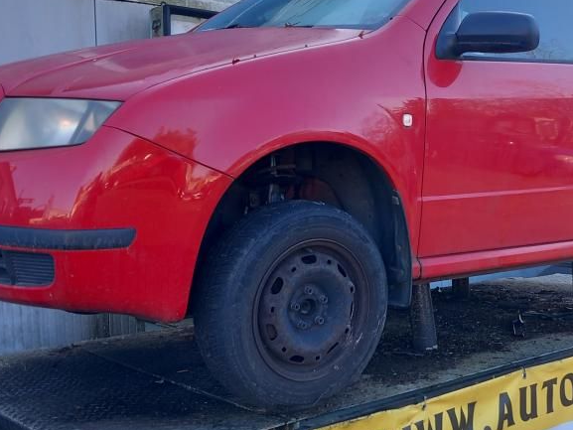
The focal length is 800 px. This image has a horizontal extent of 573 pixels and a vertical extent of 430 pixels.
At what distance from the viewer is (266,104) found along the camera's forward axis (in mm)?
2291

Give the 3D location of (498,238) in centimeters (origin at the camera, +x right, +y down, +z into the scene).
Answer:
(78, 9, 291)

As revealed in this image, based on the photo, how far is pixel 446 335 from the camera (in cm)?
359

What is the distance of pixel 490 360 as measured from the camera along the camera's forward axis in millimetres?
3023

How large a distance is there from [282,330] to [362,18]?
1.16 m

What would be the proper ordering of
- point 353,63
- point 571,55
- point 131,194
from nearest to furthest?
point 131,194 < point 353,63 < point 571,55

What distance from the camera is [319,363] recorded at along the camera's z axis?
2408 millimetres

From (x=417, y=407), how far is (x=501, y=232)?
2.49 feet

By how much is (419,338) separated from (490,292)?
1.84m

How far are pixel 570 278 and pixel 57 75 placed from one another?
4.31 m

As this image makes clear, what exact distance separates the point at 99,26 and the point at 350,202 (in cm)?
313

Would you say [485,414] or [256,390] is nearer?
[256,390]

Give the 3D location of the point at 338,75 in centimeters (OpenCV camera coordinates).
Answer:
(16, -42, 246)

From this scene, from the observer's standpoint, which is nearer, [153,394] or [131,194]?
[131,194]

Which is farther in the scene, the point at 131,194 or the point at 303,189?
the point at 303,189

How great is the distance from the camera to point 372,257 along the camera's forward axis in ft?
8.09

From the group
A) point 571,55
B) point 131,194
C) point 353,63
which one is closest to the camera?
point 131,194

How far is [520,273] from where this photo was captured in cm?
642

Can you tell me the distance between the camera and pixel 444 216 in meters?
2.73

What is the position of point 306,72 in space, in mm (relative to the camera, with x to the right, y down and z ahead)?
(61, -418, 2400)

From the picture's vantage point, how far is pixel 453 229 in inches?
109

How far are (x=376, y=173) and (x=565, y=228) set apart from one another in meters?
0.98

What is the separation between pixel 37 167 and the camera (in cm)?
215
